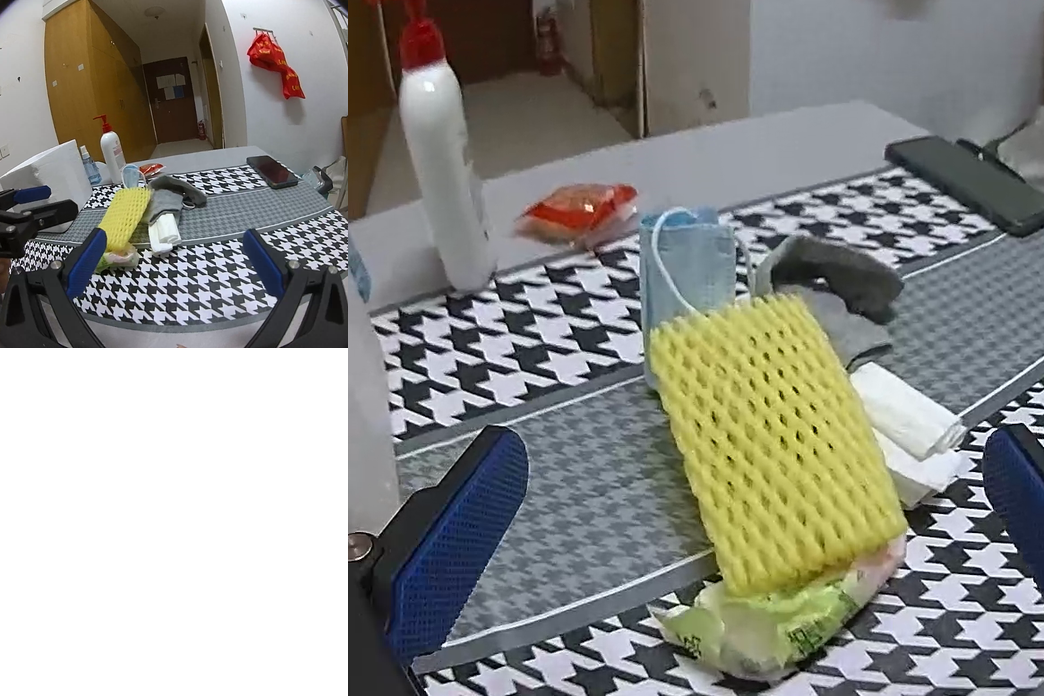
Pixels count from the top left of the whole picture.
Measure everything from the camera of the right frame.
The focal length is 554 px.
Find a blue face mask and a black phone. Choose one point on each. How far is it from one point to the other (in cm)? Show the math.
Blue face mask: at (688, 263), depth ≈ 23.2 cm
Black phone: at (974, 187), depth ≈ 44.5 cm
Gap in the image plane ≈ 22.7 cm
Depth gap = 44.5 - 23.2 = 21.3 cm
Distance = sqrt(gap in the image plane^2 + depth gap^2) = sqrt(22.7^2 + 21.3^2) = 31.1 cm
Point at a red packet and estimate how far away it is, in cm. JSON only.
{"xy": [575, 209], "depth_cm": 37.7}
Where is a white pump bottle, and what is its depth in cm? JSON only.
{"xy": [442, 156], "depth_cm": 27.8}
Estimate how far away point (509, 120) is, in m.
2.691
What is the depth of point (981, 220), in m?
0.423
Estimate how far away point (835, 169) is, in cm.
48.8
